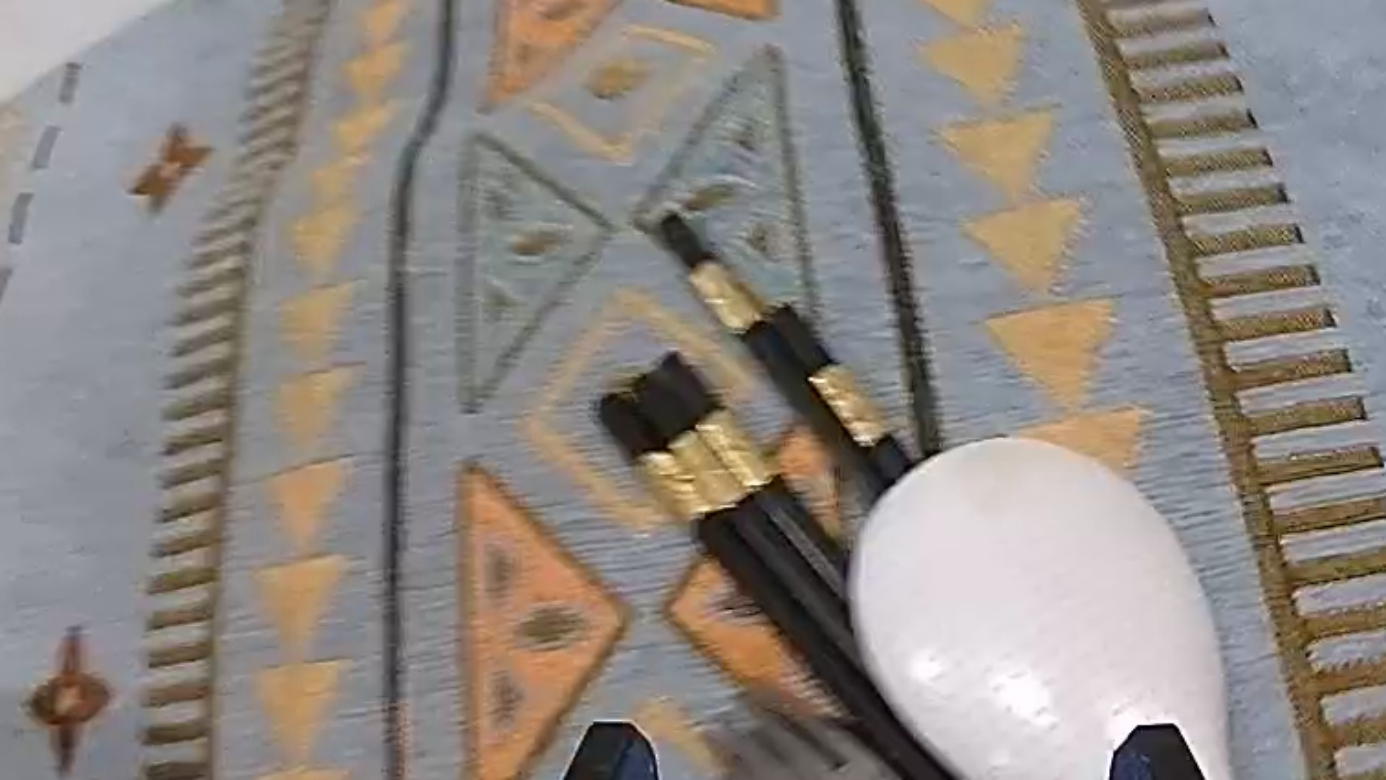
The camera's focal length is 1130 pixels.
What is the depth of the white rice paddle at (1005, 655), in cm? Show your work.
Real span ≈ 6.3 cm
Endpoints: (875, 677), (1215, 622)
Apparent span = √((1215 − 875)² + (677 − 622)²) = 344 px
Depth = focal length × real span ÷ apparent span = 1130 × 6.3 ÷ 344 = 20.7 cm
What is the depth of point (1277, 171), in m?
0.24
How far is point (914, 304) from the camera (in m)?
0.24
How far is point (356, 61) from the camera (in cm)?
34.3
